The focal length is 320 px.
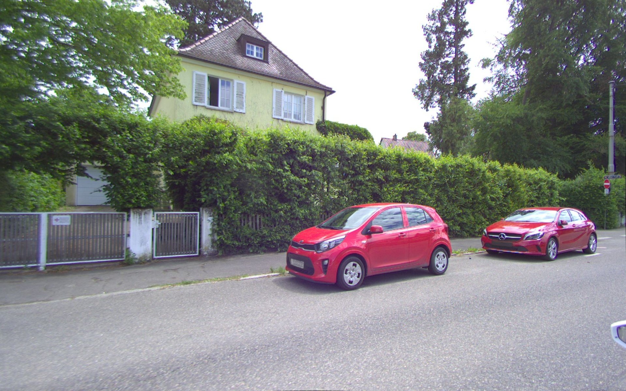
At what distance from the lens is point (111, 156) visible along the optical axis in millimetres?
6984

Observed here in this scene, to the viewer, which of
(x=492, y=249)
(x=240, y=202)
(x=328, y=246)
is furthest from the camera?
(x=492, y=249)

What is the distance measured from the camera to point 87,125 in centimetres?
712

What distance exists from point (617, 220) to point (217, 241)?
26693 mm

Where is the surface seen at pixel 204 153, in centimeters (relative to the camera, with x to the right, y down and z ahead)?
(-302, -115, 877)

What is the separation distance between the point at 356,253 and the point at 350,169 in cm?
509

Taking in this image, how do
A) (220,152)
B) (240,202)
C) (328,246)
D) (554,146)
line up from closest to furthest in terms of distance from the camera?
(328,246) → (220,152) → (240,202) → (554,146)

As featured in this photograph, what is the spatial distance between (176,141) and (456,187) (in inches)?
413

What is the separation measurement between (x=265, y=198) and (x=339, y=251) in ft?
13.2

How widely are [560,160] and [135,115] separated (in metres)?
32.6

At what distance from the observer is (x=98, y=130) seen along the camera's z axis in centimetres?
710

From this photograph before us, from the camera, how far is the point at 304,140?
9624 mm

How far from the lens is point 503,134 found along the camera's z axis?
28.7m

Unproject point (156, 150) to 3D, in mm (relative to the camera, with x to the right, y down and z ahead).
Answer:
(-3698, -1062, 7448)

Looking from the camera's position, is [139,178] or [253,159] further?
[253,159]

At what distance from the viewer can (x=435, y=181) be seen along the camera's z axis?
12.4 meters

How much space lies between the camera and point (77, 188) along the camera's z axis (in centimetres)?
1784

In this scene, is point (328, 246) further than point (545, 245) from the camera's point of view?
No

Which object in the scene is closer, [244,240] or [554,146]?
[244,240]

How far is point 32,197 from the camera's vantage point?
37.8 feet

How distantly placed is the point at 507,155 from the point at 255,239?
89.6 ft

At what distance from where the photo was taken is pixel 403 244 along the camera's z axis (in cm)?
632

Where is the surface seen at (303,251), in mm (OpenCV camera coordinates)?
(-211, 894, 5630)
